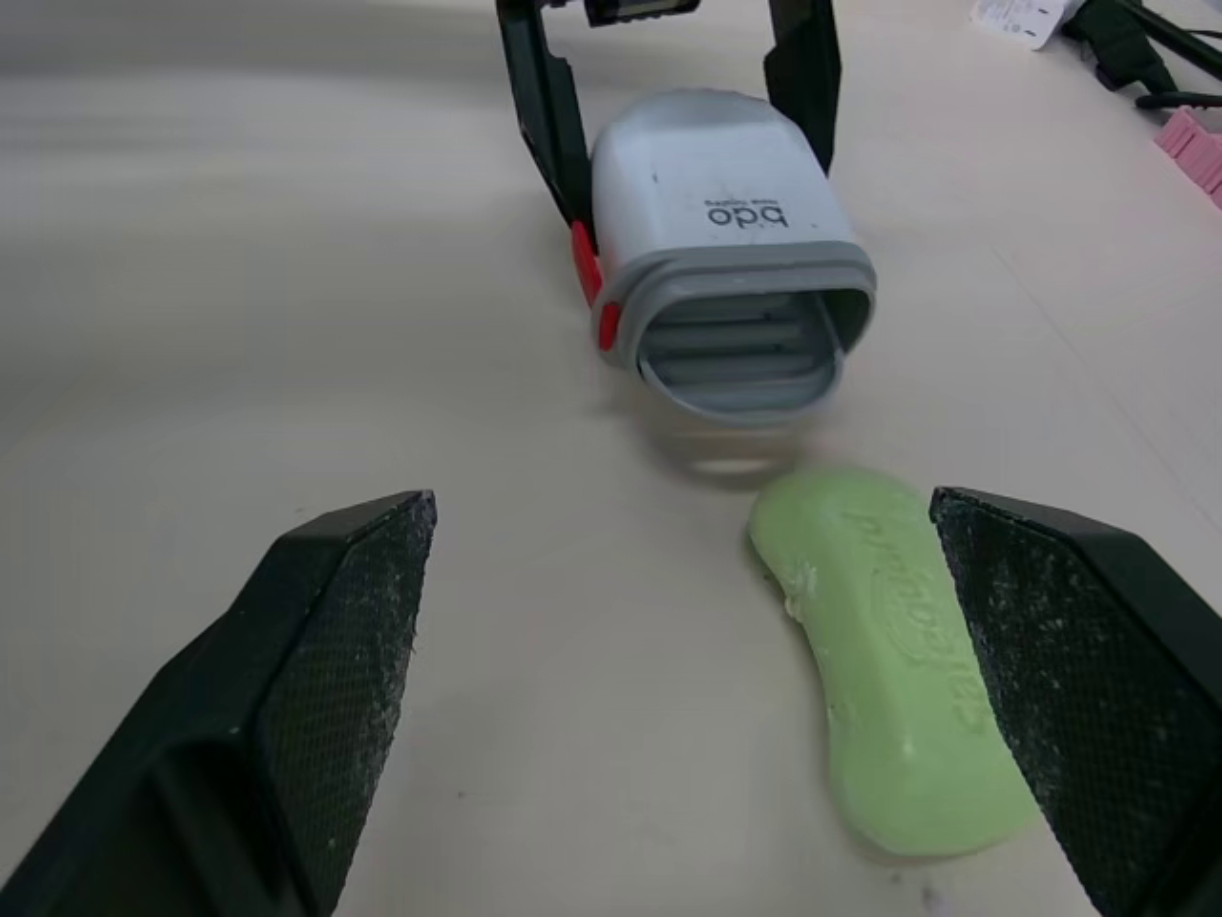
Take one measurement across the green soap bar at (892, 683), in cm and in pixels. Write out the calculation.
True size ≈ 8.3 cm
Endpoints: (816, 472), (953, 853)
Apparent size = √((953 - 816)² + (853 - 472)²) = 405 px
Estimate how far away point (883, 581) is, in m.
0.16
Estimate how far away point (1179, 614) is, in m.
0.06
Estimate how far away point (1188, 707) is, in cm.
5.8
